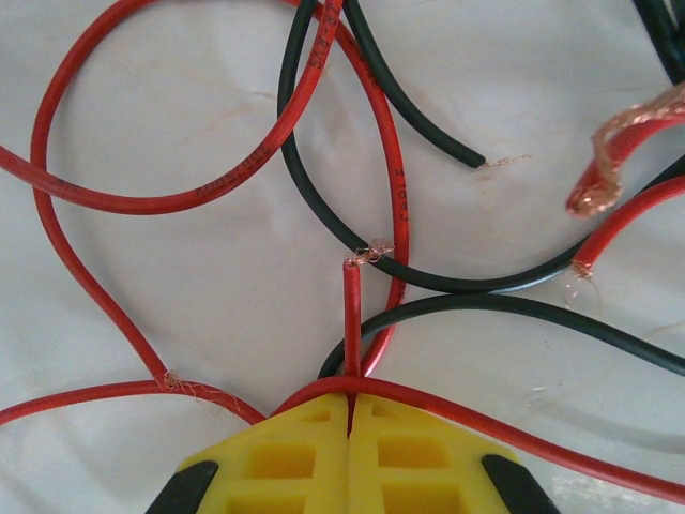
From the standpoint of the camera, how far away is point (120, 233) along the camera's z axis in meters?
0.105

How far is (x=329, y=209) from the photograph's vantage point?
0.091 metres

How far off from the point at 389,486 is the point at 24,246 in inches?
4.49

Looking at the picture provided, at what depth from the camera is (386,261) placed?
91 millimetres

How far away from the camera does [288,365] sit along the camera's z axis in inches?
3.86

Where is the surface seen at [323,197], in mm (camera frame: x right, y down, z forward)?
(-4, -13, 94)

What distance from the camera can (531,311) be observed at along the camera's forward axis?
8.5 cm

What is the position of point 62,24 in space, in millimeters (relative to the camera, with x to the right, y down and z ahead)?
(-70, -58, 105)

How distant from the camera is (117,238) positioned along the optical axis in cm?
10.5

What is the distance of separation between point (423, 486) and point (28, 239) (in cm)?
11.7

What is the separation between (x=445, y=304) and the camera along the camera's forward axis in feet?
0.293

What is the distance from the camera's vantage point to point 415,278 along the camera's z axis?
9.0 cm

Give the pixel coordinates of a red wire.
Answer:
(351, 321)
